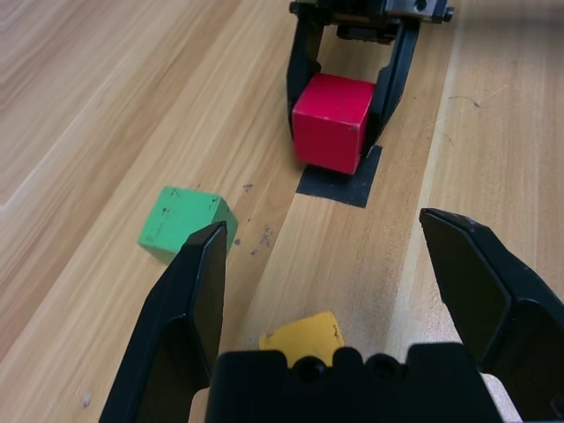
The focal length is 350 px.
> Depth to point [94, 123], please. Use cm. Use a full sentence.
The distance between the lens and point [94, 123] is 31.1 cm.
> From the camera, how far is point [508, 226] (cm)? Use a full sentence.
The distance from the camera to point [508, 226] is 21.5 cm.
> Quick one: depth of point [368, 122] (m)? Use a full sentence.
The camera sees point [368, 122] at a depth of 0.203 m.
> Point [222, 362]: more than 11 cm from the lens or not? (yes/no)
No.
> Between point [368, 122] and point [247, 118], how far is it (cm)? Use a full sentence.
Taking depth into account, point [247, 118] and point [368, 122] are 12.1 cm apart.
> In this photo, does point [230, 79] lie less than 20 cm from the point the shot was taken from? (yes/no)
No.
